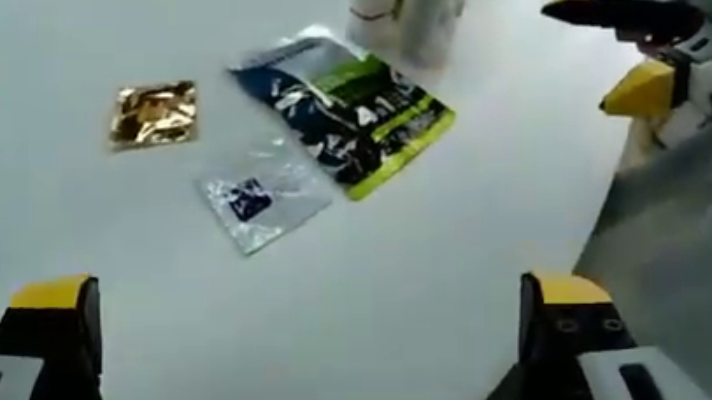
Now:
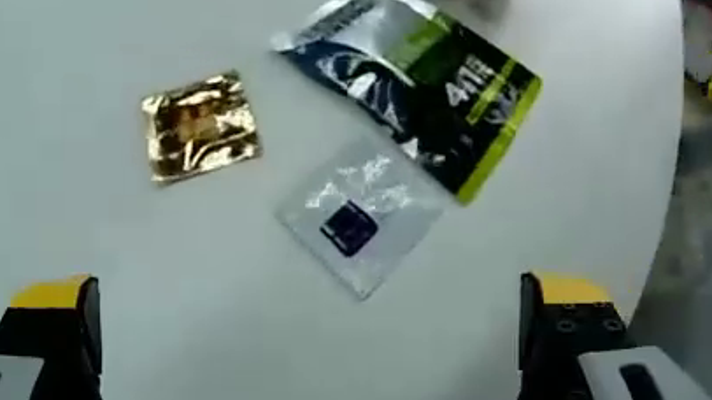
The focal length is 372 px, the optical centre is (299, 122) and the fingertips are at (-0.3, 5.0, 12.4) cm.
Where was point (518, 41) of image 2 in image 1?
[452, 87]
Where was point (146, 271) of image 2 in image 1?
[84, 211]
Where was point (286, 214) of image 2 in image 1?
[202, 184]
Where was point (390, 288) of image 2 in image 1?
[274, 251]
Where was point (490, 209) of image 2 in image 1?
[380, 207]
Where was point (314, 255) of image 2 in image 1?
[217, 216]
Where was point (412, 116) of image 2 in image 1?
[324, 128]
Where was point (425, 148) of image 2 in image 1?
[328, 152]
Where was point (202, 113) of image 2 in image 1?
[159, 104]
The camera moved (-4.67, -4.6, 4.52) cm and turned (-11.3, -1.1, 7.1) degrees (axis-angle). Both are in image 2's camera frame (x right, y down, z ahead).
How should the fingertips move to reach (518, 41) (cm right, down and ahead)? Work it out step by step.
Match in image 1: (452, 87)
Lens distortion: too large to triangulate
Depth ≈ 24.8 cm
Right of the camera ≈ 16.9 cm
Down from the camera ≈ -6.3 cm
From the fingertips = (right, down, depth) − fingertips = (16.9, -6.3, 24.8) − (-0.3, 5.0, 12.4) = (17.2, -11.3, 12.4) cm
Is that point where the fingertips would close? no
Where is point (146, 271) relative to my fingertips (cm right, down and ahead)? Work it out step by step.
Match in image 1: (84, 211)
Lens distortion: large, but it has little effect on this depth
With the camera's turn undone = (84, 211) rotated by (11.3, 1.1, -7.1) degrees = (108, 160)
Disparity in y = 160 − 271 = -111 px
Pixels from centre = 160 − 122 = 38 px
Depth = (focal length × move down − pixels from centre × move ahead) ÷ disparity = (372 × (-4.6) − 38 × 4.52) ÷ (-111) = (-1711.2 − 171.76) ÷ (-111) = -1882.96 ÷ (-111) = 17.0 cm
Right of the camera ≈ -7.9 cm
Down from the camera ≈ 7.7 cm
From the fingertips = (right, down, depth) − fingertips = (-7.9, 7.7, 17.0) − (-0.3, 5.0, 12.4) = (-7.6, 2.7, 4.6) cm
Is that point where the fingertips would close? no
